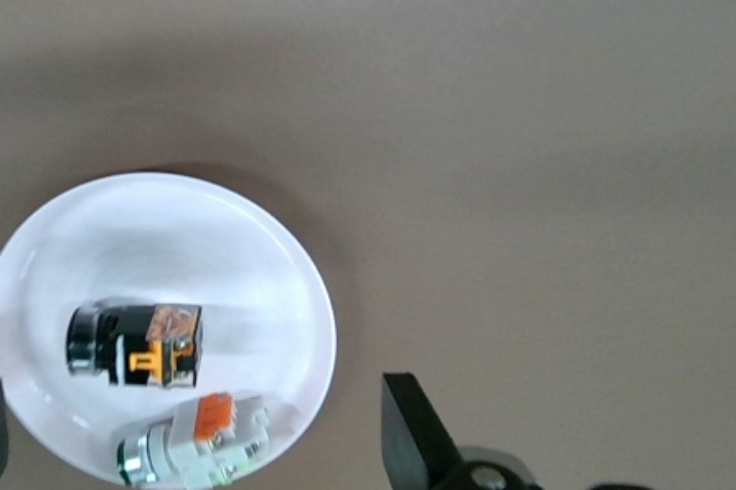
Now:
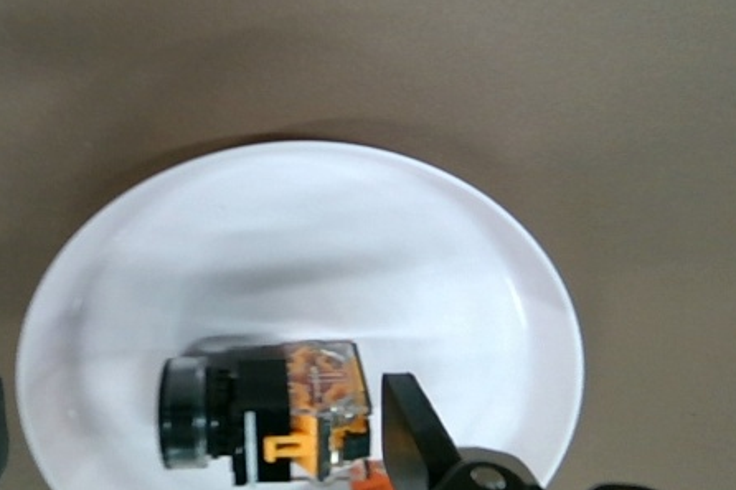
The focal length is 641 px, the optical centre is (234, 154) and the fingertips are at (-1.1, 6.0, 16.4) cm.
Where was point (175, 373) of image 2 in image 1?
[80, 315]
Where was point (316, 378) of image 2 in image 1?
[169, 323]
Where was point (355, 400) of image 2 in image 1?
[188, 334]
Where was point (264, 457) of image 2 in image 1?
[129, 368]
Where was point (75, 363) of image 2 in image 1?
[21, 306]
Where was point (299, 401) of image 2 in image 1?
[153, 332]
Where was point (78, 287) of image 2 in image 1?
[25, 257]
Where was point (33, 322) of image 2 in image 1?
out of view
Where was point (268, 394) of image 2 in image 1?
[135, 326]
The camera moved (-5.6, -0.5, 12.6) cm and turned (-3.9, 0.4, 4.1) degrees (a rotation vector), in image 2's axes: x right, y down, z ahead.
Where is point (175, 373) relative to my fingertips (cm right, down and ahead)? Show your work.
In image 1: (80, 315)
Lens distortion: small
Corrected for the turn = (80, 315) rotated by (3.9, -0.4, -4.1) degrees = (88, 280)
Shift in y = 280 - 373 = -93 px
Pixels from centre = 280 - 154 = 126 px
Depth = (focal length * move down - pixels from centre * move ahead) / shift = (641 * (-0.5) - 126 * 12.6) / (-93) = (-320.5 - 1587.6) / (-93) = -1908.1 / (-93) = 20.5 cm
Right of the camera = (x - centre x) * depth / focal length = (175 - 234) * 20.5 / 641 = -1.9 cm
Down from the camera = (y - centre y) * depth / focal length = (373 - 154) * 20.5 / 641 = 7.0 cm
Offset = (right, down, depth) - fingertips = (-1.9, 7.0, 20.5) - (-1.1, 6.0, 16.4) = (-0.8, 1.0, 4.1) cm
Between the fingers? no
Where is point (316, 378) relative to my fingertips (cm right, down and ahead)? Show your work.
In image 1: (169, 323)
Lens distortion: small
Corrected for the turn = (169, 323) rotated by (3.9, -0.4, -4.1) degrees = (176, 281)
Shift in x = 176 - 316 = -140 px
Pixels from centre = 176 - 234 = -58 px
Depth = (focal length * move right - pixels from centre * move ahead) / shift = (641 * (-5.6) - (-58) * 12.6) / (-140) = (-3589.6 - (-730.8)) / (-140) = -2858.8 / (-140) = 20.4 cm
Right of the camera = (x - centre x) * depth / focal length = (316 - 234) * 20.4 / 641 = 2.6 cm
Down from the camera = (y - centre y) * depth / focal length = (378 - 154) * 20.4 / 641 = 7.1 cm
Offset = (right, down, depth) - fingertips = (2.6, 7.1, 20.4) - (-1.1, 6.0, 16.4) = (3.7, 1.1, 4.0) cm
Between the fingers? no
